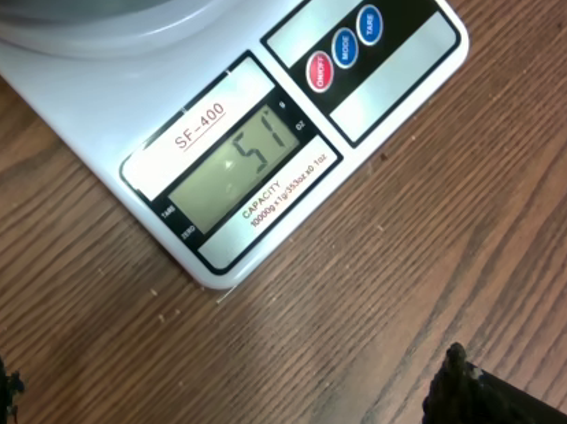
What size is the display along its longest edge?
~2.0 inches
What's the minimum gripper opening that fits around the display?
~0.8 inches
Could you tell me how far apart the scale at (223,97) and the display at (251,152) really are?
~0.9 inches
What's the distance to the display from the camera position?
~6.6 inches
